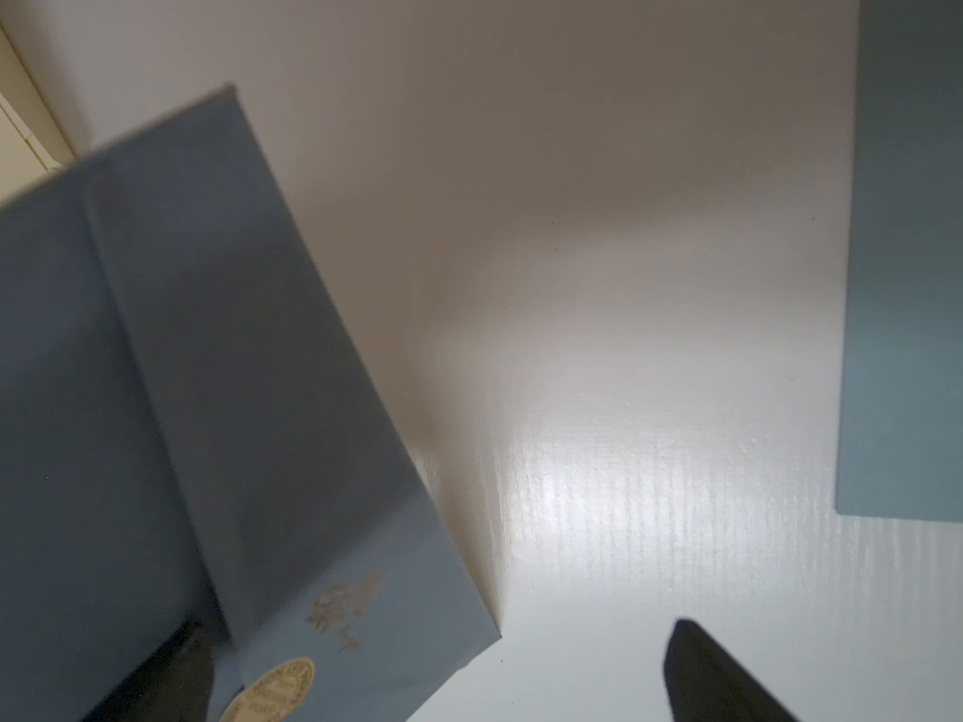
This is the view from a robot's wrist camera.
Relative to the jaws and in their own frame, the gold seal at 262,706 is 4 centimeters to the left, 4 centimeters down and 1 centimeter forward.
